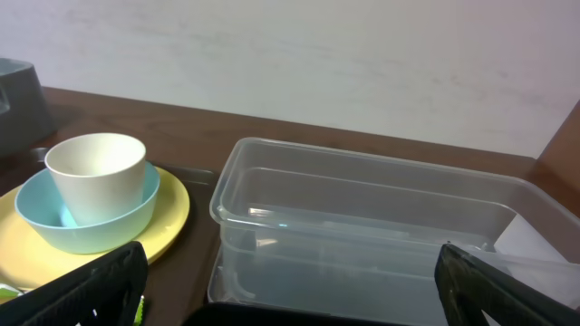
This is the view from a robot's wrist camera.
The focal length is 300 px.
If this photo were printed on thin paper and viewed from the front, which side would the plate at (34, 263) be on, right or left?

left

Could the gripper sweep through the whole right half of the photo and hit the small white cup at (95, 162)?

no

